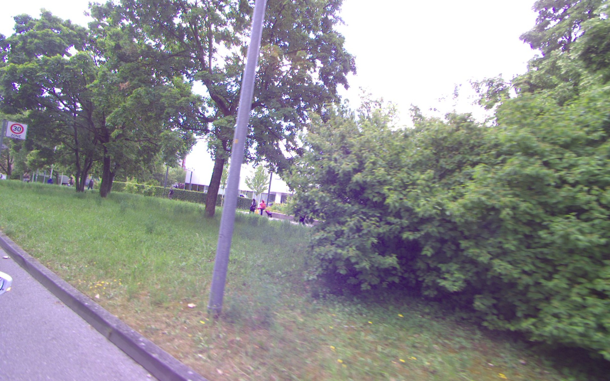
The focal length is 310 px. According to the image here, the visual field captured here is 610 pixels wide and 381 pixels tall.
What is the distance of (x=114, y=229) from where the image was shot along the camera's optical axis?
7.71 meters

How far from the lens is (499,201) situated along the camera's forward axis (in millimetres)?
3660

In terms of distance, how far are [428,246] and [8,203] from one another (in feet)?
42.2

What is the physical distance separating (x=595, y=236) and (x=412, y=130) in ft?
8.27

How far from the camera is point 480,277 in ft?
13.6

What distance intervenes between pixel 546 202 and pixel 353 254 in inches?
96.3

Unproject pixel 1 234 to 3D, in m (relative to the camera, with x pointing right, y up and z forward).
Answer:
(-6.05, -0.67, 6.23)

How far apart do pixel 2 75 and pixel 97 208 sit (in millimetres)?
8583

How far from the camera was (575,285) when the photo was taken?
3469 mm

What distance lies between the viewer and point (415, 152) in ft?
18.6

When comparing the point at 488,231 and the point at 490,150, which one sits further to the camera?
the point at 490,150

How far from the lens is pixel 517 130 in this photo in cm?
393

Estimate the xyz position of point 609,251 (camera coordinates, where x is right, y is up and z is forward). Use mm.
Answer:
(3290, -548, 3400)

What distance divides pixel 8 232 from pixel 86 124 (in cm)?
1944

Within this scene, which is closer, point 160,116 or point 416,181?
point 416,181

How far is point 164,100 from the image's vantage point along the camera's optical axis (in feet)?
32.5

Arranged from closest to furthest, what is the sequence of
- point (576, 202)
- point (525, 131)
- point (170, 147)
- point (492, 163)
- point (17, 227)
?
point (576, 202), point (525, 131), point (492, 163), point (17, 227), point (170, 147)

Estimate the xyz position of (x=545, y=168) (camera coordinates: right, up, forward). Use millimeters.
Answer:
(3234, 395, 4236)

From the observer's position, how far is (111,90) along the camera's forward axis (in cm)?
1118

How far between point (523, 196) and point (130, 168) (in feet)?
93.3

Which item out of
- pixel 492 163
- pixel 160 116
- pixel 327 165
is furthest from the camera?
pixel 160 116

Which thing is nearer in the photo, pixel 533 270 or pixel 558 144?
pixel 533 270

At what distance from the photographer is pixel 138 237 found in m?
7.12
